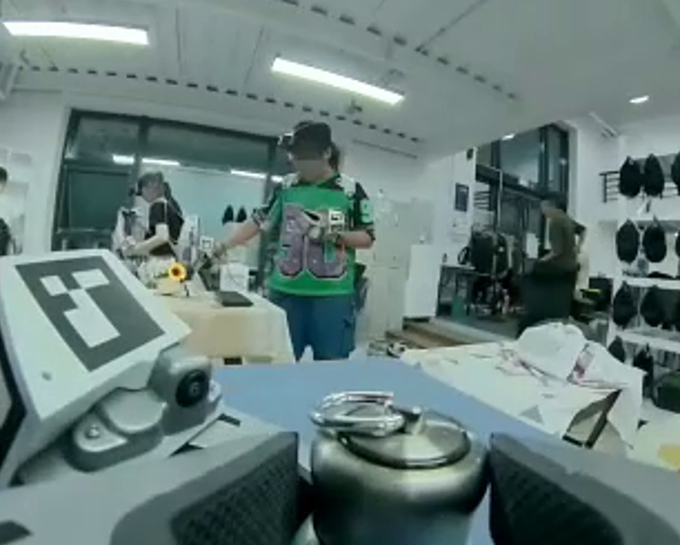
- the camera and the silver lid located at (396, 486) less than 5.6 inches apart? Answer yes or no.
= Yes.
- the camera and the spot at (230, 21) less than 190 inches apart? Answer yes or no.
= Yes.
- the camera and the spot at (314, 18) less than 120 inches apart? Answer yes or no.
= Yes.
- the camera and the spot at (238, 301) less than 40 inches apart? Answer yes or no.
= No.
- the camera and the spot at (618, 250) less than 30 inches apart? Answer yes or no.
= No.
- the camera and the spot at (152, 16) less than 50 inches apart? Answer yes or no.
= No.
